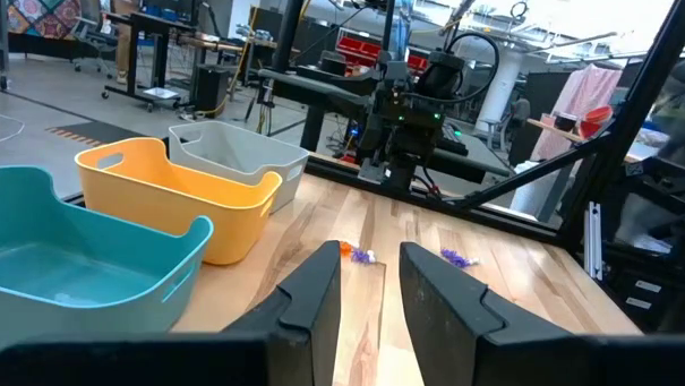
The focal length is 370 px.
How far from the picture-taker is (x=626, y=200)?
726 mm

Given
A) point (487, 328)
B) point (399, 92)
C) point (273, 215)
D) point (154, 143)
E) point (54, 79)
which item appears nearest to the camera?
point (487, 328)

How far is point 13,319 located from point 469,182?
3.480ft

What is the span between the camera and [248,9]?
15.157ft

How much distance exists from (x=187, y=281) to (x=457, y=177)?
0.929m

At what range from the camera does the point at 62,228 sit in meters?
0.341

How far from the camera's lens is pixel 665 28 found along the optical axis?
2.037 ft

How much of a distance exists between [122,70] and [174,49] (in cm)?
78.2

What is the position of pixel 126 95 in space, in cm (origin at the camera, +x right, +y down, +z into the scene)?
(-256.7, -115.5, 429.4)

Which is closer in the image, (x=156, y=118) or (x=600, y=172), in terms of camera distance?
(x=600, y=172)

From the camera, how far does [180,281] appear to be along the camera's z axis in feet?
0.889

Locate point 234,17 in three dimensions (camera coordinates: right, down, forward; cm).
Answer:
(-136.0, -221.7, 460.0)

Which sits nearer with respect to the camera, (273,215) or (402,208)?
(273,215)

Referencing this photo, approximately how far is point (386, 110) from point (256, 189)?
0.928ft

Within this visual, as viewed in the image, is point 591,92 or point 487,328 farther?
point 591,92

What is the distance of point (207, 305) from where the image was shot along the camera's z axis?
0.337 m

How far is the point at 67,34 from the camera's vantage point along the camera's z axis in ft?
15.906

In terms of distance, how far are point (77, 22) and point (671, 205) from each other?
637.7cm

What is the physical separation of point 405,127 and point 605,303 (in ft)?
1.417

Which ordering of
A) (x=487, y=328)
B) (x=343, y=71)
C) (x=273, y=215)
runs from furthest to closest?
(x=343, y=71) > (x=273, y=215) > (x=487, y=328)

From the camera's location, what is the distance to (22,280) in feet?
0.986

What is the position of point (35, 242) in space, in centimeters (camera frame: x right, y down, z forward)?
(-29.1, 4.7, 34.0)

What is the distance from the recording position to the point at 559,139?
3.402m
